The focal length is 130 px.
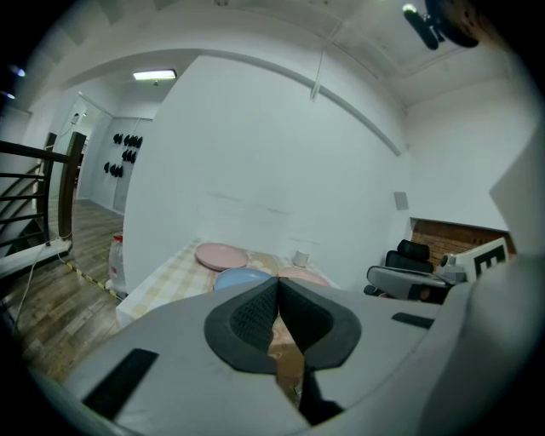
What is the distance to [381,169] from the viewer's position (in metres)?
1.039

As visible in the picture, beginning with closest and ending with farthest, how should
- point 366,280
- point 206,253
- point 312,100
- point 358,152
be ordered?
point 206,253
point 312,100
point 358,152
point 366,280

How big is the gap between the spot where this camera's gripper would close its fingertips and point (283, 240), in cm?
74.5

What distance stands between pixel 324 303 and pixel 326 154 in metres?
1.010

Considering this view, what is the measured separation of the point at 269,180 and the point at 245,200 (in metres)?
0.191

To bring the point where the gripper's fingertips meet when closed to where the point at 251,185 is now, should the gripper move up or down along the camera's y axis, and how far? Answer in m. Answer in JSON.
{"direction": "up", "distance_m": 0.242}

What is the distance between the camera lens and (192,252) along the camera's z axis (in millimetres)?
522

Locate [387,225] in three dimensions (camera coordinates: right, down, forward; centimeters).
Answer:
(121.8, 9.9, 114.2)

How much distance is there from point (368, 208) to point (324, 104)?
0.980m

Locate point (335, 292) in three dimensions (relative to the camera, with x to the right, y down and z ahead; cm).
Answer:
(4.2, 5.3, 7.7)

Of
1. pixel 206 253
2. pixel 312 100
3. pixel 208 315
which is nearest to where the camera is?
pixel 208 315

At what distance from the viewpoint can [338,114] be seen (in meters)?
0.857

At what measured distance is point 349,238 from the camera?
99.8 centimetres

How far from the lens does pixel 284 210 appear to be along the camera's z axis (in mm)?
828

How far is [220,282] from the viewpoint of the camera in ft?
1.183

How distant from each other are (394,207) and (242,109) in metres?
1.759

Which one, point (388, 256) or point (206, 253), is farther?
point (388, 256)

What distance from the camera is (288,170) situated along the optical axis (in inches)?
31.68

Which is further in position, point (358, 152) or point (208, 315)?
point (358, 152)

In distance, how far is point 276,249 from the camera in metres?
0.838

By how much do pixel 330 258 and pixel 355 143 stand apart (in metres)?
1.009

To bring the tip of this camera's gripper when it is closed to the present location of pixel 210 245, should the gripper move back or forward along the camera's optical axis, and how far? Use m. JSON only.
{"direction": "forward", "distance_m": 0.497}

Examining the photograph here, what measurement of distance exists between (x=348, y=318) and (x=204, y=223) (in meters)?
0.808

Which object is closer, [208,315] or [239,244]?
[208,315]

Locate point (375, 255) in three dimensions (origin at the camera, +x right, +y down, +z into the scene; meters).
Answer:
(1.070, 0.414, 1.133)

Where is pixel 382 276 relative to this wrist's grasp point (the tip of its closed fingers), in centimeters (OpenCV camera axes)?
(14.3, 3.2, 3.0)

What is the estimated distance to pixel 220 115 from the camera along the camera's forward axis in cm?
65.5
